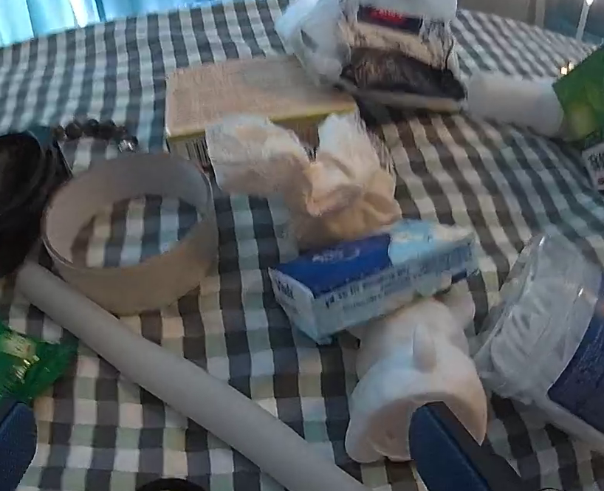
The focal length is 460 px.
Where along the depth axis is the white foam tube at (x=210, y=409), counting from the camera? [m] 0.152m
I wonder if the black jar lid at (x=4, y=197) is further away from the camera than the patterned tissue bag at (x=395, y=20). no
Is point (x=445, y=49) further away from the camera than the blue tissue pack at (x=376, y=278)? yes
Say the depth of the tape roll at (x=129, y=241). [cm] 21.0cm
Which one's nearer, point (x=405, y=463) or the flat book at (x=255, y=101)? point (x=405, y=463)
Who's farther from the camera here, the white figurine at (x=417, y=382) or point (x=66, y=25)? point (x=66, y=25)
